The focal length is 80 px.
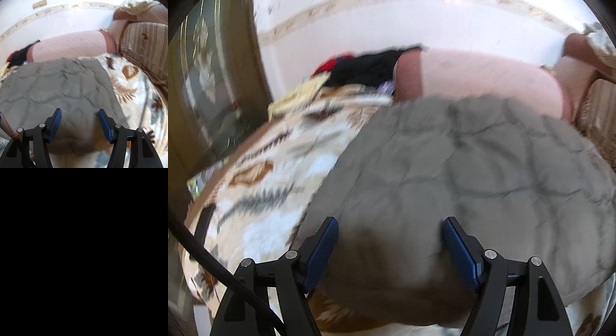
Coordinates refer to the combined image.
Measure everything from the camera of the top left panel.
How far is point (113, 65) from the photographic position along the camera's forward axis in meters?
0.440

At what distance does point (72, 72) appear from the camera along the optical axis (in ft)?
0.768

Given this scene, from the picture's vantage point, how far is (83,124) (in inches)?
5.04

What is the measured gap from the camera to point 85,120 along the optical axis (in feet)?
0.433

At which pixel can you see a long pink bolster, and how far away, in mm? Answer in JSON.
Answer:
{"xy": [69, 47], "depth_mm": 562}

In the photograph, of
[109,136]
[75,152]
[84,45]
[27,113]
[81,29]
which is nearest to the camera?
[109,136]

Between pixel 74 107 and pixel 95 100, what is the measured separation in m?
0.046

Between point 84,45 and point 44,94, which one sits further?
point 84,45

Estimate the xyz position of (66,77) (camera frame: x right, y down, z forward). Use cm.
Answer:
(-4.8, -1.8, 21.4)

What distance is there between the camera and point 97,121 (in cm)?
12.8

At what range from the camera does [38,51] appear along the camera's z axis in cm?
54.7

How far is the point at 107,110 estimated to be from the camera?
5.55 inches

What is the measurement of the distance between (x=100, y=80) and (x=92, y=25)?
2.688 ft

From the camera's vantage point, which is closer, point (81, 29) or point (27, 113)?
point (27, 113)

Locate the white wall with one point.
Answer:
(42, 23)

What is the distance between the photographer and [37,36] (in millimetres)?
673

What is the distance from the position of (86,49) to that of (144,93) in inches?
19.76

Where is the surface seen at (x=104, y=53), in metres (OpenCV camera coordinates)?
(0.171, -0.255, 0.611)

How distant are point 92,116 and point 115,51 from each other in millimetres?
652
